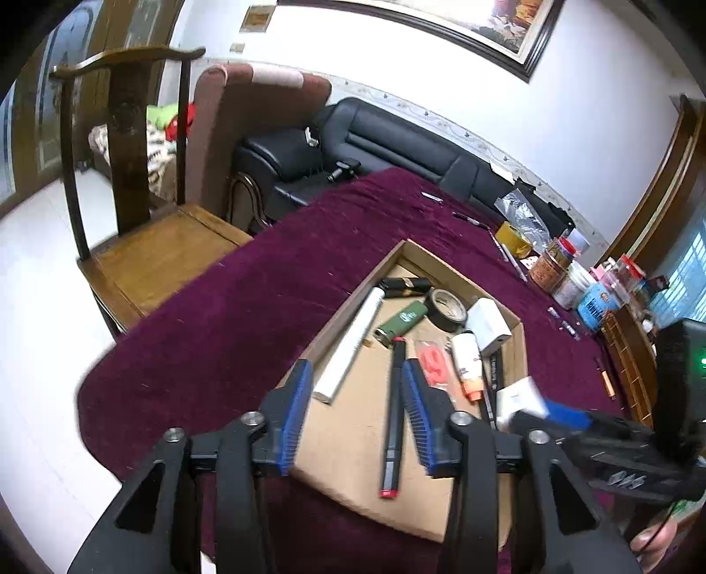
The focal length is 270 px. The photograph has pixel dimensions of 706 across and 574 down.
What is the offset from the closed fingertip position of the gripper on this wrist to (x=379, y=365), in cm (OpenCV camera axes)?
(2.2, 2.5, 10.3)

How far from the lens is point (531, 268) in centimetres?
55.9

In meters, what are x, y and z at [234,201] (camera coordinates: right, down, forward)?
(-0.621, -0.505, 1.248)

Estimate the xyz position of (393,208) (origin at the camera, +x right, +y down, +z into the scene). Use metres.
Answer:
(0.072, -0.165, 0.477)

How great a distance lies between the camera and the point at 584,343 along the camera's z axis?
468mm

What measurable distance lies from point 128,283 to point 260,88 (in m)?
1.033

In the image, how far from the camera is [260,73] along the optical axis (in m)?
0.839

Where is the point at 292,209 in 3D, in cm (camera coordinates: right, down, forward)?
(-27.3, -39.4, 113.7)

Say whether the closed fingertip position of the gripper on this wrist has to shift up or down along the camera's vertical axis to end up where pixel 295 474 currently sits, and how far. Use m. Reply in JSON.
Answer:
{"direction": "down", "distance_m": 0.073}

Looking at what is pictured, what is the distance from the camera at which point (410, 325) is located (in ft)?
0.886

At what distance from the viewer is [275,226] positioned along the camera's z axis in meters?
0.313

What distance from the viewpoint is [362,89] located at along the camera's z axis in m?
1.401

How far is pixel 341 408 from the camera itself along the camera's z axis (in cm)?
19.3

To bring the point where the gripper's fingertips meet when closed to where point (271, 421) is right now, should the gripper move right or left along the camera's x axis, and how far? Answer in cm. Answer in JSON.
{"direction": "left", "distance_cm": 2.7}

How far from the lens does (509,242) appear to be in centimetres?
60.8

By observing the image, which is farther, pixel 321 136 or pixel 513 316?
pixel 321 136

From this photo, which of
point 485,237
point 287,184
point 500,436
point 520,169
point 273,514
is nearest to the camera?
point 500,436

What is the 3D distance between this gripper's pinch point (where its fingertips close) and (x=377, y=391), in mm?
96

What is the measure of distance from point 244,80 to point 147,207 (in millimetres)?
718

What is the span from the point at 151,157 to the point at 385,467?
1638 millimetres

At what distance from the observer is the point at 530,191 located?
1.341 m

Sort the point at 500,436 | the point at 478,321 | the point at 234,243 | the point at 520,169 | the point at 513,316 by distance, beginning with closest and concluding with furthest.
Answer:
the point at 500,436 < the point at 478,321 < the point at 513,316 < the point at 234,243 < the point at 520,169

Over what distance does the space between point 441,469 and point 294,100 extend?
1.628 m

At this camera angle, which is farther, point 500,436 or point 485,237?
point 485,237

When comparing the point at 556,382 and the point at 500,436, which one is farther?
the point at 556,382

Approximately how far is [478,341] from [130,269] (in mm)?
702

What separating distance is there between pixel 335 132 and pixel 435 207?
3.696 ft
